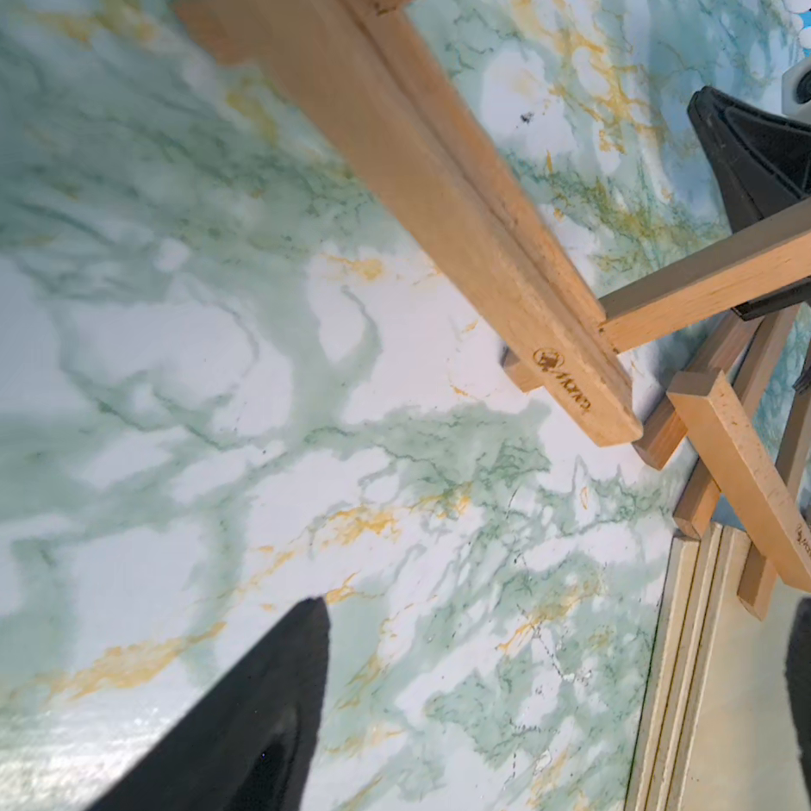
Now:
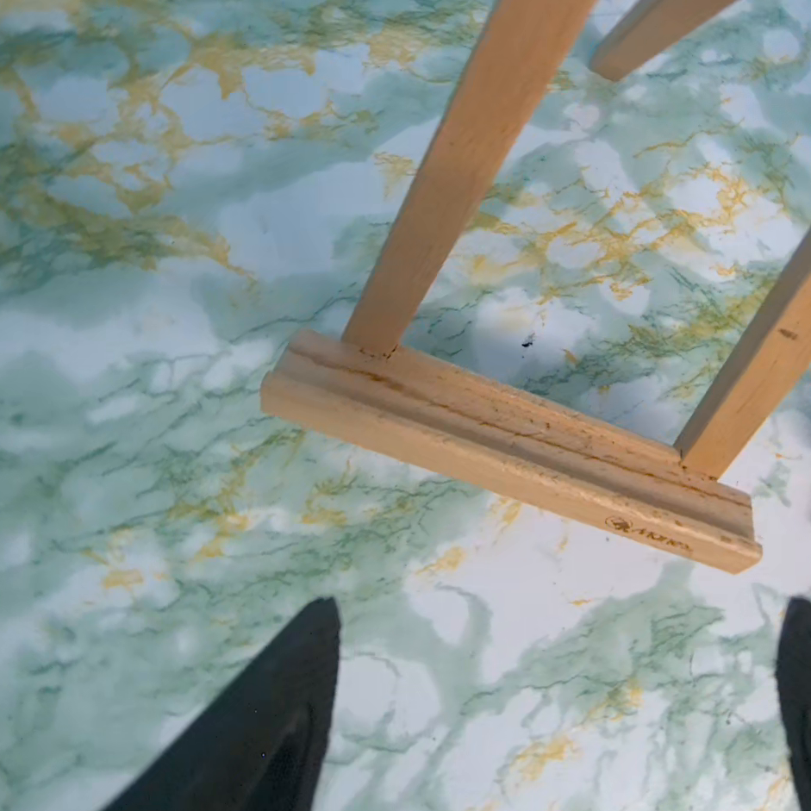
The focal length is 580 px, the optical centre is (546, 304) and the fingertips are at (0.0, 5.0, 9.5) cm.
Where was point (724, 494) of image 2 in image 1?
[619, 370]
